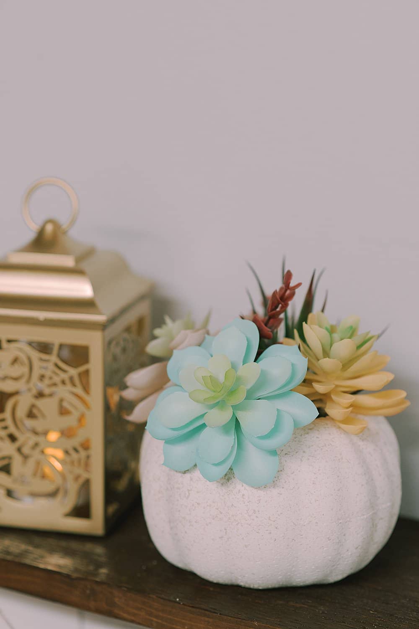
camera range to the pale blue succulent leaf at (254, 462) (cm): 58.0
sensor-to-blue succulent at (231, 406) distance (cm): 58.6
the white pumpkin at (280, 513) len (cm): 14.7
